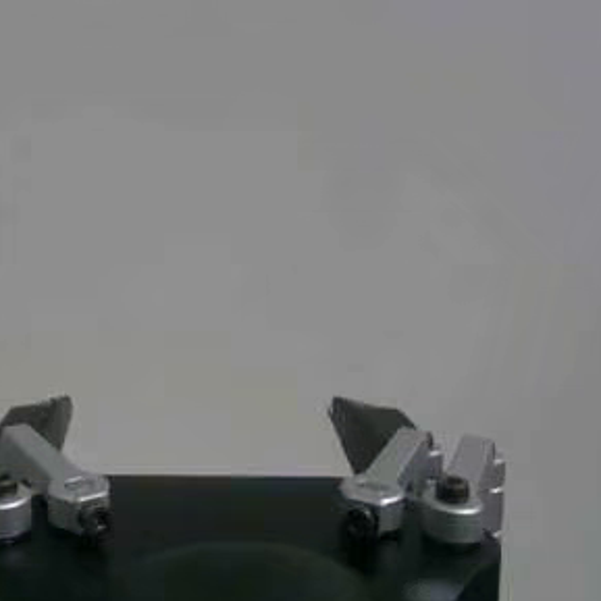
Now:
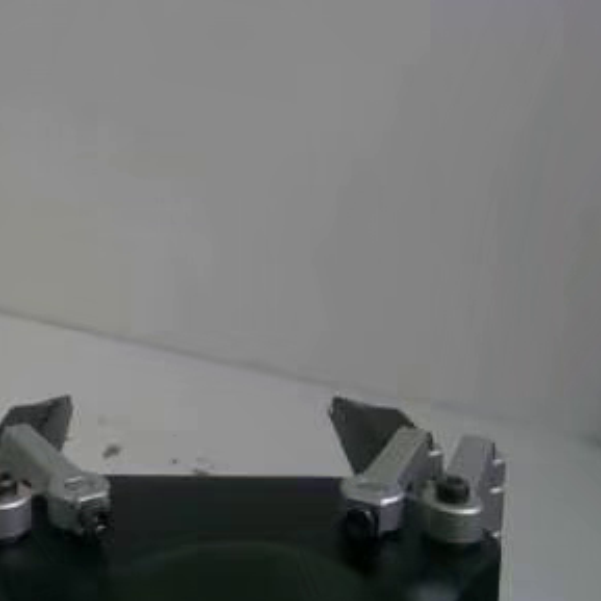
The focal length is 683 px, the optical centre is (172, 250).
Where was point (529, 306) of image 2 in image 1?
out of view
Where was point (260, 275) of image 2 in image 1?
hidden
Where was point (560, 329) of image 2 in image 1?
out of view
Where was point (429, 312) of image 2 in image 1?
[592, 564]
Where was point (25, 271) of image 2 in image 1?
hidden
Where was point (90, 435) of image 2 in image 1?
out of view
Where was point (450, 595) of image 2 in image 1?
on the gripper
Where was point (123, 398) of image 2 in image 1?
out of view
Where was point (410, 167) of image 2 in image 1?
[549, 409]
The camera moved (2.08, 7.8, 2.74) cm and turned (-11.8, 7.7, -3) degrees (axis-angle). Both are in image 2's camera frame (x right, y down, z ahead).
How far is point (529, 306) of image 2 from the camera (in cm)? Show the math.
In image 1: out of view, so can't triangulate
Depth by eye: about 48.4 cm
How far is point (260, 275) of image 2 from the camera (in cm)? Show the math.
In image 1: hidden, so can't triangulate
Depth by eye: about 52.0 cm
